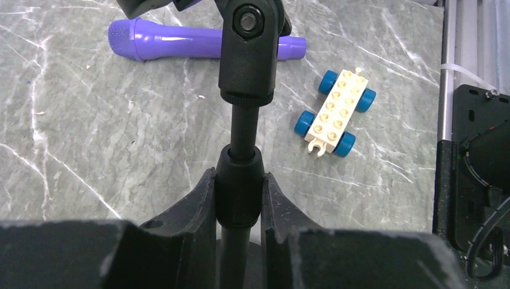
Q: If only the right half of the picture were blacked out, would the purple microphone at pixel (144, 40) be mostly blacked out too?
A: No
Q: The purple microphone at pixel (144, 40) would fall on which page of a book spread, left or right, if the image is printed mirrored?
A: Right
